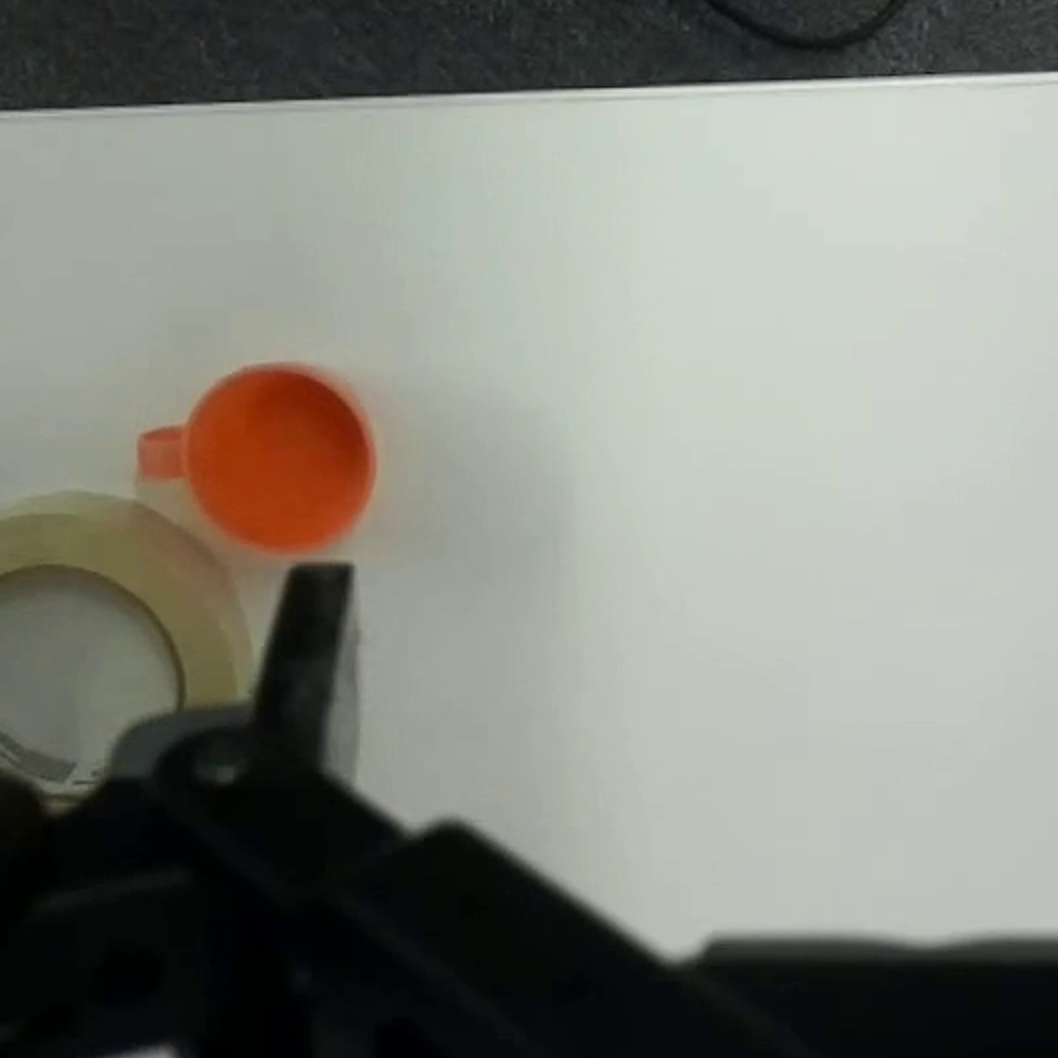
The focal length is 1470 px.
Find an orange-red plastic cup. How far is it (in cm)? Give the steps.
Position in the image: (273, 445)
Edges: (198, 400), (361, 511)
Apparent span = √((361 - 198)² + (511 - 400)²) = 197 px
Actual span ≈ 6.1 cm
Depth = focal length × actual span / apparent span = 1470 × 6.1 / 197 = 45.5 cm
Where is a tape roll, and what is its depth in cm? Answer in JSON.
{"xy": [87, 535], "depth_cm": 46.2}
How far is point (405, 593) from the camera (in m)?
0.48
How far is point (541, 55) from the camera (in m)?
1.19
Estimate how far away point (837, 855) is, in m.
0.49
